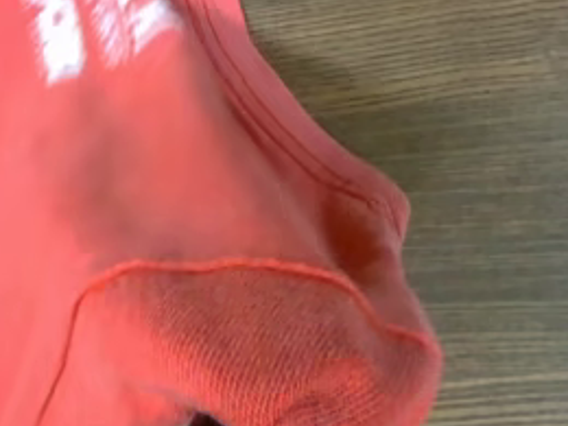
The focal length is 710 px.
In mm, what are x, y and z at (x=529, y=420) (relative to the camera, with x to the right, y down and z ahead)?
(101, 85, 300)

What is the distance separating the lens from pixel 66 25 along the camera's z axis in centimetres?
29.1

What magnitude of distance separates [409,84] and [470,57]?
2.8cm

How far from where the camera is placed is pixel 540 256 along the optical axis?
296mm

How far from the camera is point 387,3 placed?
0.299 metres

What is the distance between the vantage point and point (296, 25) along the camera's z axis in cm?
30.6

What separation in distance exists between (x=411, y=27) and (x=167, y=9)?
103 millimetres

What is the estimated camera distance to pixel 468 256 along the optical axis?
30.0cm

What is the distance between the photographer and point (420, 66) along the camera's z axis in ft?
0.979

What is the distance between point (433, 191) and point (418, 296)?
0.045 m

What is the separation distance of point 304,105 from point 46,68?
11.0cm

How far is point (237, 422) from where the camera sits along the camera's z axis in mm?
81

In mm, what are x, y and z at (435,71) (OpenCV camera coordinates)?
(64, -60, 298)

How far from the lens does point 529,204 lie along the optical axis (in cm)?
29.5

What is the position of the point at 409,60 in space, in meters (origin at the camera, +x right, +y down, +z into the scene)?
(0.054, -0.065, 0.299)

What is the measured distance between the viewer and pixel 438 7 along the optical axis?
29.6 cm
